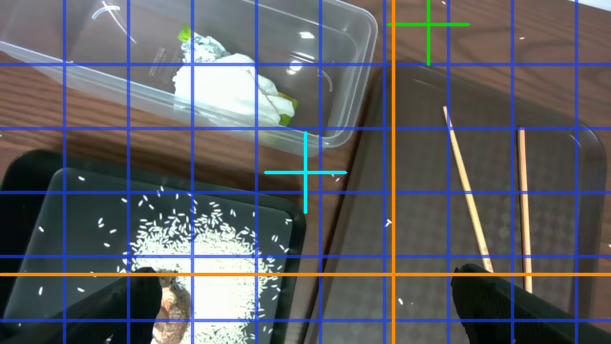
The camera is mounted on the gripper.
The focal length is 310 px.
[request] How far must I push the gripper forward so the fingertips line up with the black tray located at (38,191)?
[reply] 0.191 metres
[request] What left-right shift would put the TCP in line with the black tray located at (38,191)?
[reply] Left: 0.264 metres
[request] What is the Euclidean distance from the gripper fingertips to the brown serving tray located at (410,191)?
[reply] 0.286 metres
